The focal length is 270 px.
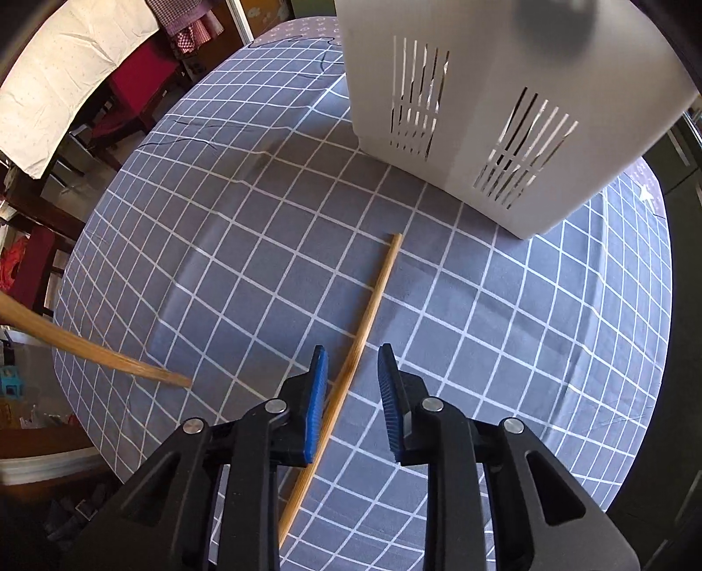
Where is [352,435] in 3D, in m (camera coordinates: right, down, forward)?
(0.002, 0.076, 0.127)

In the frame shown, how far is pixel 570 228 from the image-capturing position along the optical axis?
0.461ft

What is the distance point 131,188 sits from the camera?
0.607 feet

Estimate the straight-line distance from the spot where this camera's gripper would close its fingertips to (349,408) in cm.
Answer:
2.5

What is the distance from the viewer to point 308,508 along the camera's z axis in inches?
4.66

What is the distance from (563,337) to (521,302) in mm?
40

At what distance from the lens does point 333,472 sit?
0.404 ft

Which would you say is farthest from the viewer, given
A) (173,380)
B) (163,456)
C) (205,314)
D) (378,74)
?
(205,314)

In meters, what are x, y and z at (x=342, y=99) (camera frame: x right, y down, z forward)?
(-0.005, -0.152, 0.179)

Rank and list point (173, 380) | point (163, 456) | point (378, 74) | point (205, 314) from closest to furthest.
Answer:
point (163, 456) → point (378, 74) → point (173, 380) → point (205, 314)

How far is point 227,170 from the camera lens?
172mm

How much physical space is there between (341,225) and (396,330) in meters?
0.066

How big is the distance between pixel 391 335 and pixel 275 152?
146 mm

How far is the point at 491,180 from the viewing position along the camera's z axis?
0.375ft

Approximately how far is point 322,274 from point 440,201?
0.084m

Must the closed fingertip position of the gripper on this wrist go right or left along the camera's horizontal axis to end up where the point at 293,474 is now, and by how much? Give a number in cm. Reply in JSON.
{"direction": "left", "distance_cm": 3.2}

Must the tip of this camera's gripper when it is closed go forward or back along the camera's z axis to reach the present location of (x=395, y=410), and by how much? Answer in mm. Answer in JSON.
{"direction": "back", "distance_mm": 50}

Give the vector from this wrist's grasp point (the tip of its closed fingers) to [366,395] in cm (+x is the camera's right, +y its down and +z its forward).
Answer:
(0.8, 1.7, 0.3)

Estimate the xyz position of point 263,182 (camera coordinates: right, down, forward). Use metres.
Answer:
(-0.057, -0.072, 0.165)

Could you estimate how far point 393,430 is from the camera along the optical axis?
0.256ft

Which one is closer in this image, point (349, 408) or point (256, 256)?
point (349, 408)

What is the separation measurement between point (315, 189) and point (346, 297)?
0.071m

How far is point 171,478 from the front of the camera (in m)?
0.049

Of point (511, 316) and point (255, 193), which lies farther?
point (255, 193)

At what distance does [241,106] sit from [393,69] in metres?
0.172

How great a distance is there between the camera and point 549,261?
0.450ft

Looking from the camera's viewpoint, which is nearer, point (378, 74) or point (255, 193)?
point (378, 74)
